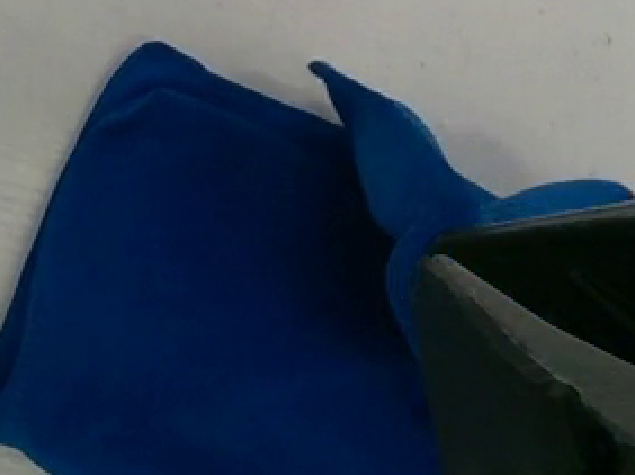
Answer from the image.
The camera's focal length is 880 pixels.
1. For this image, determine the depth of the point at (469, 242).
Roughly 0.203 metres
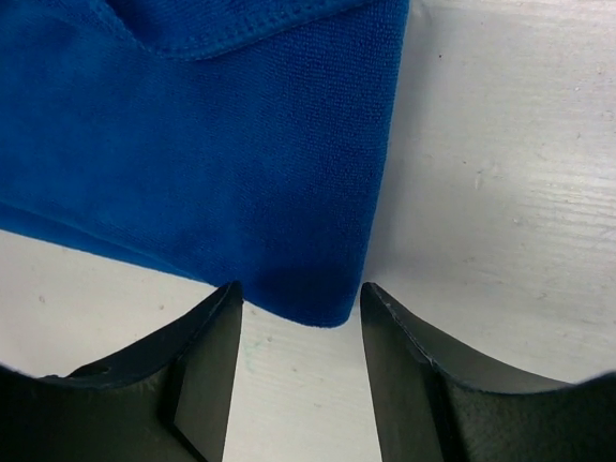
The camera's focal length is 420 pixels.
2. For this image, determine the depth of the point at (528, 101).
Roughly 0.133 metres
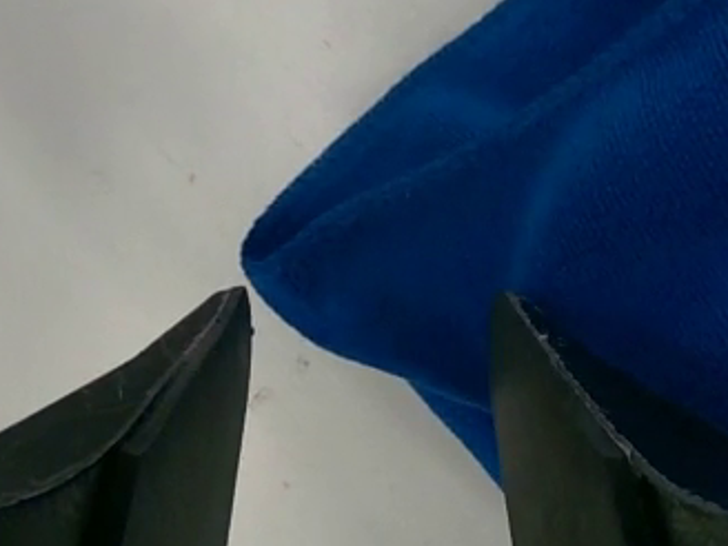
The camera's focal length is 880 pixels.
3. For this image, determine the depth of the point at (116, 218).
Roughly 0.274 metres
